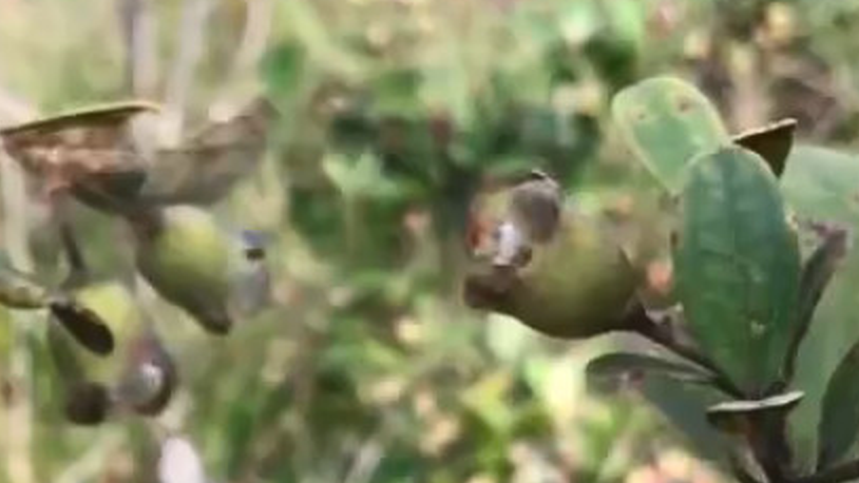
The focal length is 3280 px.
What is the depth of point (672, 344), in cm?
28.4
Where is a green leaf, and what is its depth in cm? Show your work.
Pixel: (855, 273)
Edge pixels: (826, 458), (851, 155)
Size in pixels = sqrt((851 - 826)^2 + (458 - 155)^2) = 304 px
True size: about 2.8 cm
Distance from the camera = focal length * true size / size in pixels = 3280 * 2.8 / 304 = 30.2 cm
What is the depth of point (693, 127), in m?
0.296
